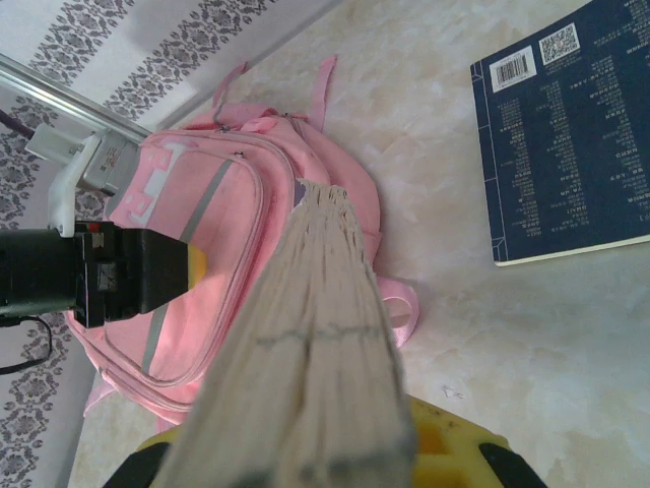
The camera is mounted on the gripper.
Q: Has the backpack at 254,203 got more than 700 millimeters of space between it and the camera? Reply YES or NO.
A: NO
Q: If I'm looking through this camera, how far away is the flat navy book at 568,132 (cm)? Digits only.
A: 27.6
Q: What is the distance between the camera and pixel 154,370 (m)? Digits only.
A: 0.371
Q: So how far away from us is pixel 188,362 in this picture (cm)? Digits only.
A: 35.8
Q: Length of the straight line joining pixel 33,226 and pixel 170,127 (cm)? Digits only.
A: 32.6
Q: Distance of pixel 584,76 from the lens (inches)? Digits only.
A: 11.0
